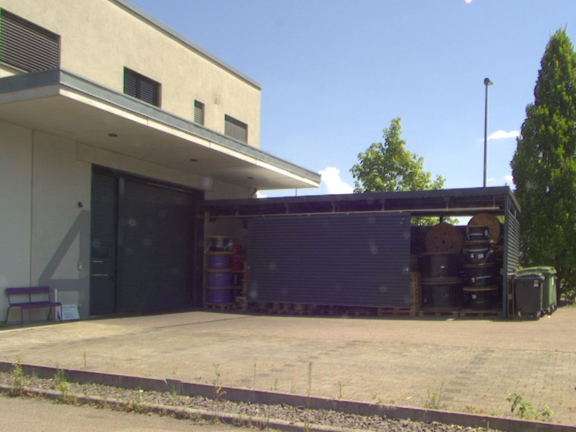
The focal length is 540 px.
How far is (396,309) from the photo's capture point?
53.1ft

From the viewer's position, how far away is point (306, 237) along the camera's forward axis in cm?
1737

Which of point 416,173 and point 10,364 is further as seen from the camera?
point 416,173

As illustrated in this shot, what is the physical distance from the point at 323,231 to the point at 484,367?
977cm

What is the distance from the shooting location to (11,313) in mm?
13378

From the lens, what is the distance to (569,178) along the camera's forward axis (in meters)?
17.5

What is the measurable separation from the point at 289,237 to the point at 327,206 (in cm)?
224

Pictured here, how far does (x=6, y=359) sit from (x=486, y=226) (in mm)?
12203

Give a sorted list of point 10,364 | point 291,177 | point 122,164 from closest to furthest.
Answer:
1. point 10,364
2. point 122,164
3. point 291,177

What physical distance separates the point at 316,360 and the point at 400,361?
1.30m

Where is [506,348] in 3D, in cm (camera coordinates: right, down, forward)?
(392, 227, 928)

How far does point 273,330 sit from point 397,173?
1506 centimetres

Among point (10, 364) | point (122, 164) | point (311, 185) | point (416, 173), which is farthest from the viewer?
point (416, 173)

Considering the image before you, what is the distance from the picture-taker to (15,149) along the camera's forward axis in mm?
13776

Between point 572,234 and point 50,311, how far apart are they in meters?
16.0

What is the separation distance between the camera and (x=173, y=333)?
11874 millimetres

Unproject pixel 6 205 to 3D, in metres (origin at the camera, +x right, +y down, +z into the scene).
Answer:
(-6.67, -0.21, 13.46)

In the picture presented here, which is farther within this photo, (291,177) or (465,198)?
(291,177)

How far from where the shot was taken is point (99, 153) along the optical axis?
15981 mm

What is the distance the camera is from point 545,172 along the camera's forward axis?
18.1 metres

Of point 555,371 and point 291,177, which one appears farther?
point 291,177

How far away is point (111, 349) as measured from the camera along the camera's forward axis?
951cm

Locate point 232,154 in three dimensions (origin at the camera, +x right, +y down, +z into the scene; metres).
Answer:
(-1.63, -1.73, 16.57)
